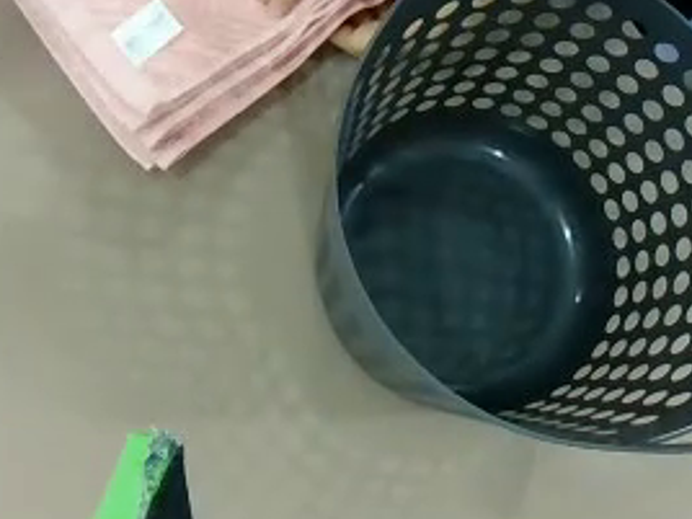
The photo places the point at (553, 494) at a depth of 60.7 cm.
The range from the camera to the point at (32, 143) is 58.0 cm.
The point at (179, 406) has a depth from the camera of 57.0 cm.
